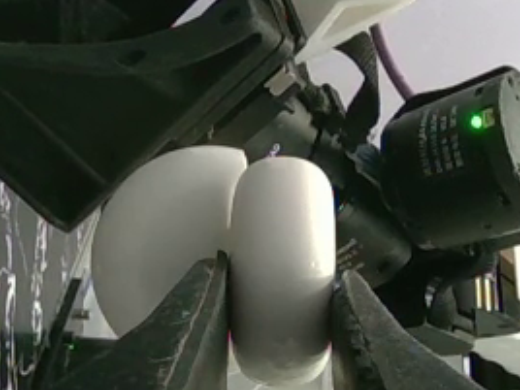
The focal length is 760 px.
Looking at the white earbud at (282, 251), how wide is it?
0.019 m
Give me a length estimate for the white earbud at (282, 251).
0.042 m
